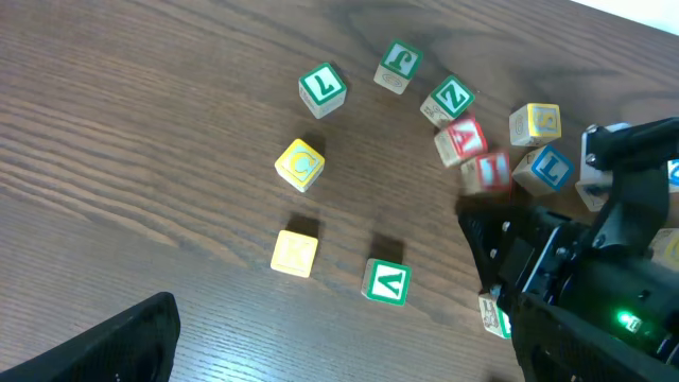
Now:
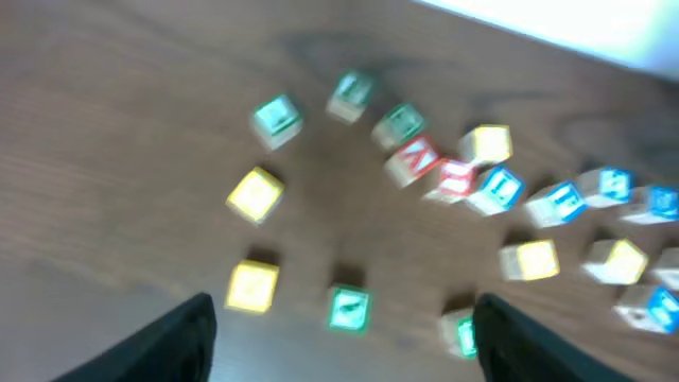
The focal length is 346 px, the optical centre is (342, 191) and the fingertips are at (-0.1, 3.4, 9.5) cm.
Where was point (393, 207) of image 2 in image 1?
[436, 183]
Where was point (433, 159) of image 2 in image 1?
[481, 140]
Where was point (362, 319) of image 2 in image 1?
[400, 292]
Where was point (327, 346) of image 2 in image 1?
[365, 314]
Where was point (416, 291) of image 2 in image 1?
[455, 268]
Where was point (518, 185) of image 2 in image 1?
[567, 167]
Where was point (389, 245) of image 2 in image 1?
[430, 221]
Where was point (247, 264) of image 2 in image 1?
[289, 231]
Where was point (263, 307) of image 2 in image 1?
[305, 272]
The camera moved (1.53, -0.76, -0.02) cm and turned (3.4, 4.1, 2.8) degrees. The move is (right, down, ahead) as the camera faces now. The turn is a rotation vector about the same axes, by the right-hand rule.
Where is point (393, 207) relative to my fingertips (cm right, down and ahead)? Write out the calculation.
Same point in image 1: (436, 183)
Lens distortion: small
With the camera's turn undone = (436, 183) rotated by (-3.4, -4.1, -2.8) degrees = (410, 200)
Shift in x = 410 - 393 = 17 px
Pixels from centre = 410 - 342 = 68 px
Depth = (focal length * move right - pixels from centre * move ahead) / shift = (346 * 1.53 - 68 * (-0.02)) / 17 = (529.38 - (-1.36)) / 17 = 530.74 / 17 = 31.2 cm
Right of the camera = (x - centre x) * depth / focal length = (393 - 342) * 31.2 / 346 = 4.6 cm
Down from the camera = (y - centre y) * depth / focal length = (207 - 191) * 31.2 / 346 = 1.4 cm
Offset = (right, down, depth) - fingertips = (4.6, 1.4, 31.2) - (-0.1, 3.4, 9.5) = (4.7, -2.0, 21.7) cm
Between the fingers? no
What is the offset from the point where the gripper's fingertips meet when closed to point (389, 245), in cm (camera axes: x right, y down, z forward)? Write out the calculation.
Same point in image 1: (430, 221)
Lens distortion: small
With the camera's turn undone = (430, 221) rotated by (-3.4, -4.1, -2.8) degrees = (406, 237)
Shift in x = 406 - 389 = 17 px
Pixels from centre = 406 - 342 = 64 px
Depth = (focal length * move right - pixels from centre * move ahead) / shift = (346 * 1.53 - 64 * (-0.02)) / 17 = (529.38 - (-1.28)) / 17 = 530.66 / 17 = 31.2 cm
Right of the camera = (x - centre x) * depth / focal length = (389 - 342) * 31.2 / 346 = 4.2 cm
Down from the camera = (y - centre y) * depth / focal length = (245 - 191) * 31.2 / 346 = 4.9 cm
Offset = (right, down, depth) - fingertips = (4.2, 4.9, 31.2) - (-0.1, 3.4, 9.5) = (4.3, 1.5, 21.7) cm
Between the fingers? no
